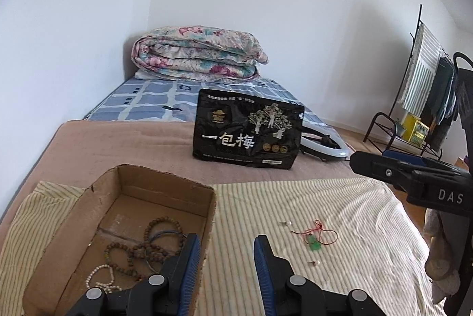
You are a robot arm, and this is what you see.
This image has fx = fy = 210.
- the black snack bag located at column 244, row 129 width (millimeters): 150
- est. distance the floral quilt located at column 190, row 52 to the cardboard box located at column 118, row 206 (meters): 0.972
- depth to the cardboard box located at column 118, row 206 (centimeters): 30.0
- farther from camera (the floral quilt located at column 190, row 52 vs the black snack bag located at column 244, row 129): floral quilt
